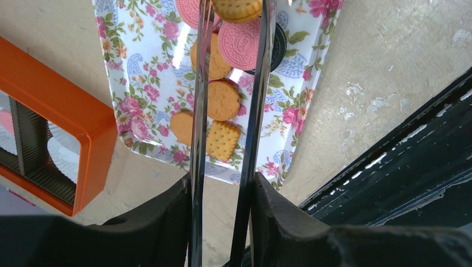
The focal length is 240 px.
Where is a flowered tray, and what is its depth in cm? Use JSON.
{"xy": [148, 38], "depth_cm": 23.4}
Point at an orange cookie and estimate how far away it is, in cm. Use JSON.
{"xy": [223, 95], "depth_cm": 23.4}
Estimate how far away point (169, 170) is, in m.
0.336
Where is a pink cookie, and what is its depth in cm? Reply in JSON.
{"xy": [238, 35], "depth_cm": 18.7}
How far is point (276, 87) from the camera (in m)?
0.222
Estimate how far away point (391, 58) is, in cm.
18.6
